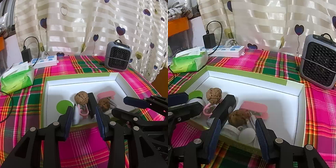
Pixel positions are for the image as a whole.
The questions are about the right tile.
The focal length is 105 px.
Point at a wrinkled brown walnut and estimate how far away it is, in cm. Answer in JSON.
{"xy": [237, 117], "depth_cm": 15.5}
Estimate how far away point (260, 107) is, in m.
0.164
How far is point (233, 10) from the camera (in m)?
0.323
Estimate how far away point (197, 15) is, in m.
0.427
